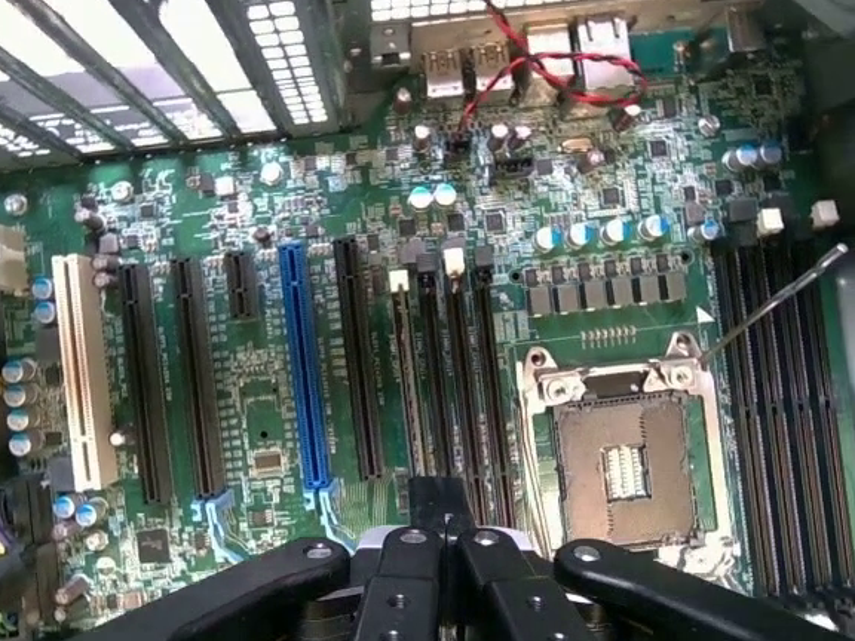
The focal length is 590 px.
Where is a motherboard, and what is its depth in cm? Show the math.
Pixel: (259, 334)
Endpoints: (8, 398), (829, 300)
Size in the image = √((829 - 8)² + (398 - 300)²) = 827 px
Physical size ≈ 31.5 cm
Depth = focal length · physical size / size in the image = 590 · 31.5 / 827 = 22.5 cm
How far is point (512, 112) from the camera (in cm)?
22.6
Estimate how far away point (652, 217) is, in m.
0.22
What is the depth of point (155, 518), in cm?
22.3
